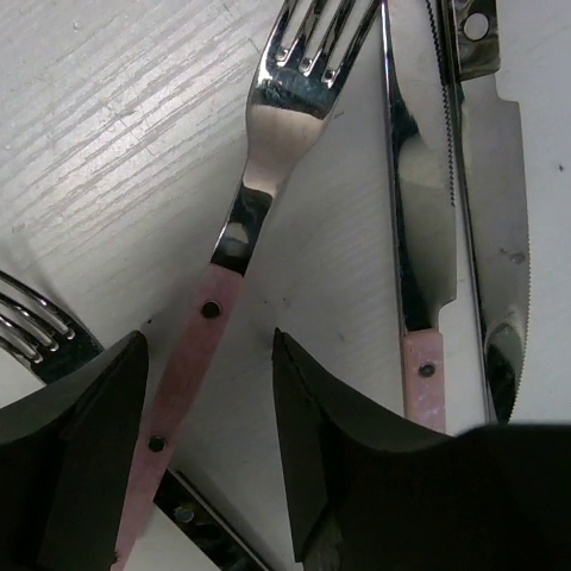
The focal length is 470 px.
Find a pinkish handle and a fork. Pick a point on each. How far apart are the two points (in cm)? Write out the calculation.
Pinkish handle: at (424, 399), depth ≈ 15.3 cm
Fork: at (51, 344), depth ≈ 14.9 cm
Difference across the image ≈ 12.3 cm
Depth difference = 15.3 - 14.9 = 0.4 cm
Total distance = sqrt(difference across the image^2 + depth difference^2) = sqrt(12.3^2 + 0.4^2) = 12.3 cm
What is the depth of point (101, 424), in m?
0.097
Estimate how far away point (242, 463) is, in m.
0.164
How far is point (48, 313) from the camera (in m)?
0.146
